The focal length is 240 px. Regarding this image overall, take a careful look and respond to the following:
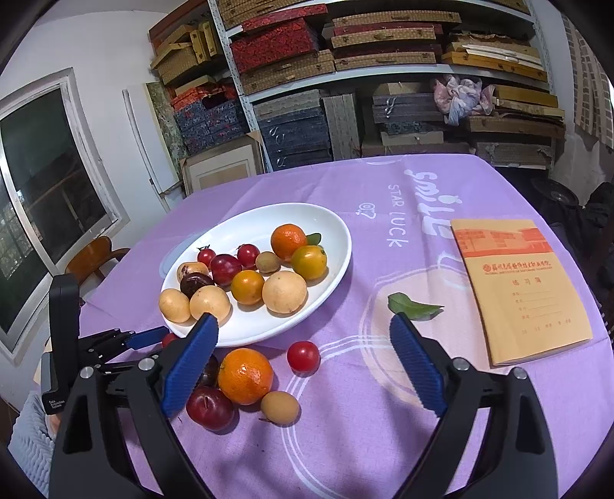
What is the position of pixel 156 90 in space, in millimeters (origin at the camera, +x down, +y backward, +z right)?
(-1161, -1132, -1053)

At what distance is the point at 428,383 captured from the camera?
0.224ft

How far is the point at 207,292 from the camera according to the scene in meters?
0.236

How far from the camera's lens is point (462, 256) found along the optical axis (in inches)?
9.22

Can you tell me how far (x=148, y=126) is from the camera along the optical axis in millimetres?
1167

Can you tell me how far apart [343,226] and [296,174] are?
373mm

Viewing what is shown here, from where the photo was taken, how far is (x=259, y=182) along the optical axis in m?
0.637

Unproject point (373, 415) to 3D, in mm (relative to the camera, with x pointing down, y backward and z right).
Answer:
(123, -142, 52)

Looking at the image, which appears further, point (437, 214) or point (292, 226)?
point (437, 214)

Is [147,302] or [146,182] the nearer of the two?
[147,302]

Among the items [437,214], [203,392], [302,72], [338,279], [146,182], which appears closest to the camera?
[203,392]

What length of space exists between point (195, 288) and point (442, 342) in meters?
0.268

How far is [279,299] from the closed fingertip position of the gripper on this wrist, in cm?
9.5

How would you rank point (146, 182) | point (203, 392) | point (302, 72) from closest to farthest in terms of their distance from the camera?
point (203, 392), point (302, 72), point (146, 182)

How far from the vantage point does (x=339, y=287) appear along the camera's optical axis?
0.257 meters

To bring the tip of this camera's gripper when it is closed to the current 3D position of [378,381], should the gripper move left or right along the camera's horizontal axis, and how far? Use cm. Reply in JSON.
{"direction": "right", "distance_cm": 6.0}

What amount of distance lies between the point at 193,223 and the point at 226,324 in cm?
38.1

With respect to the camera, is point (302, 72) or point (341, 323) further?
point (302, 72)

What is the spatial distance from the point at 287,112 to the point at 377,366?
1.347 metres

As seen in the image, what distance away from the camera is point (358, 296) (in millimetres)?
239

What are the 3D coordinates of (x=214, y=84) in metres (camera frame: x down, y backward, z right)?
(-1.278, -1.360, -0.680)

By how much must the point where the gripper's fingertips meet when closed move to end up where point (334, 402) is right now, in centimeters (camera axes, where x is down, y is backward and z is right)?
(8.3, -3.0, 2.3)

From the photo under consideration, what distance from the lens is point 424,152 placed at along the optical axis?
106.4 centimetres

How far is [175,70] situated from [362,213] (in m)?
1.705

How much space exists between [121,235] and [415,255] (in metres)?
1.511

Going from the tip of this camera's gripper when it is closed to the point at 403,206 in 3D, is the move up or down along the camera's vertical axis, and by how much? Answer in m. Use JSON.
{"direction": "up", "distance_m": 0.112}

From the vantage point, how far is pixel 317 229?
0.328 metres
